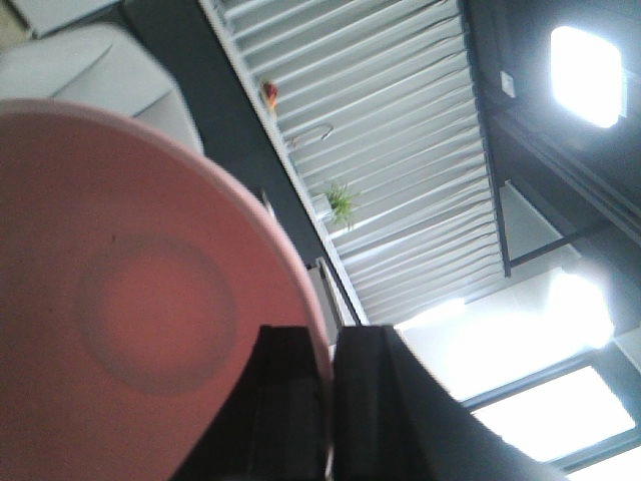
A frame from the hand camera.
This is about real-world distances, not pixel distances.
* **point-to-point distance pixel (241, 284)–pixel (150, 248):** 3 cm
* **pixel (178, 251) depth from viewpoint:** 16 cm
* **depth at pixel (150, 248):** 16 cm
* **closer to viewer pixel (203, 163) vs pixel (185, 298):** pixel (203, 163)
